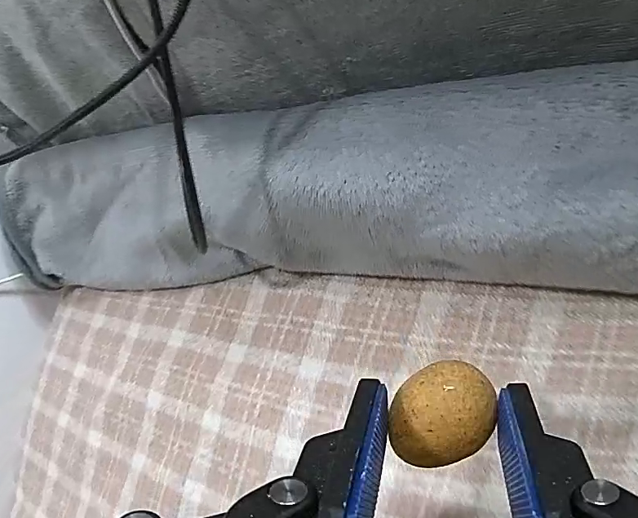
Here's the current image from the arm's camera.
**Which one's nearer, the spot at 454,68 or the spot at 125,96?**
Looks like the spot at 454,68.

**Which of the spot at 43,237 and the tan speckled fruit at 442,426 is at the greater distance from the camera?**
The spot at 43,237 is the more distant one.

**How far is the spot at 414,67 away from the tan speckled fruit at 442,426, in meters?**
I get 0.133 m.

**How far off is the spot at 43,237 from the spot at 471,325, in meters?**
I'd say 0.307 m.

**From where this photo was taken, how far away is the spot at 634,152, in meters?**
0.135 m.

